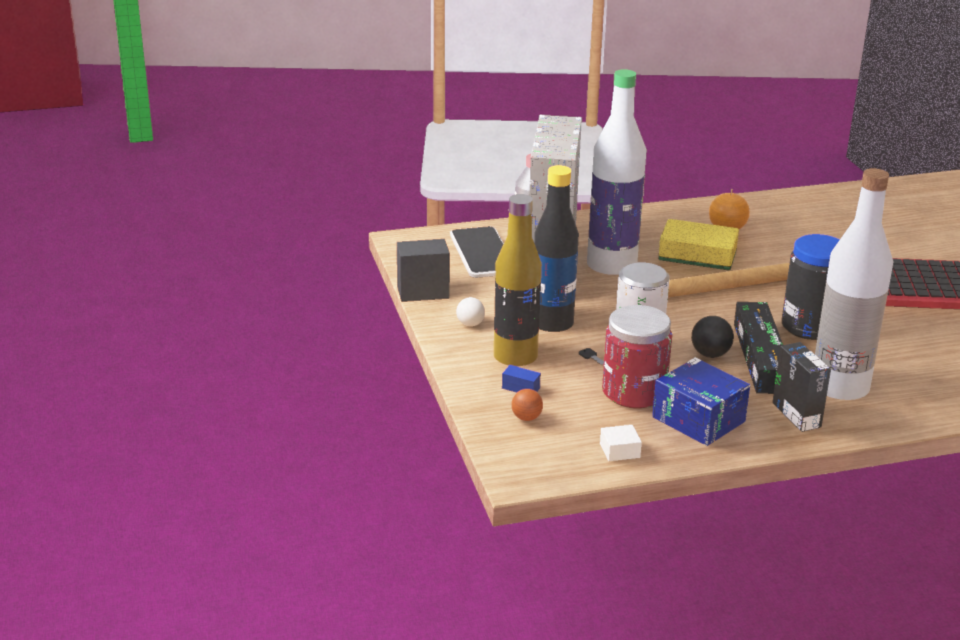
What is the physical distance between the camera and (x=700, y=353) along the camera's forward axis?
6.247ft

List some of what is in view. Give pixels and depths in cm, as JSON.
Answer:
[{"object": "box", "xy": [801, 386], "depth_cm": 174.6}, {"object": "sponge", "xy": [698, 244], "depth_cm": 212.4}]

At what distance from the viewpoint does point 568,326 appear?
197.2 cm

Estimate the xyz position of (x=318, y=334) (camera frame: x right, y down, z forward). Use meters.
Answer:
(-0.402, 0.036, 3.540)

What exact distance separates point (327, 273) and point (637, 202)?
6.107 ft

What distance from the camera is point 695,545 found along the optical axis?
112.25 inches

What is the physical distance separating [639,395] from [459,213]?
2407mm

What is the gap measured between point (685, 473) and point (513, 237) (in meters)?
0.372

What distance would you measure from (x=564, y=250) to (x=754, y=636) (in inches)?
41.96

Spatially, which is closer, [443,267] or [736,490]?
[443,267]

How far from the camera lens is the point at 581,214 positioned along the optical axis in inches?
90.14

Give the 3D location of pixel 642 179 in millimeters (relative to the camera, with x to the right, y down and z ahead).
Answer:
(235, -204, 2059)

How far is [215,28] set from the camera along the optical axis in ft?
16.714

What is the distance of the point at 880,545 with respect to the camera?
112.62 inches

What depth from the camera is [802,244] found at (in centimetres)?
192.5

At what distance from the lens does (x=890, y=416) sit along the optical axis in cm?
179.9

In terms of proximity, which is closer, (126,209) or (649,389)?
(649,389)
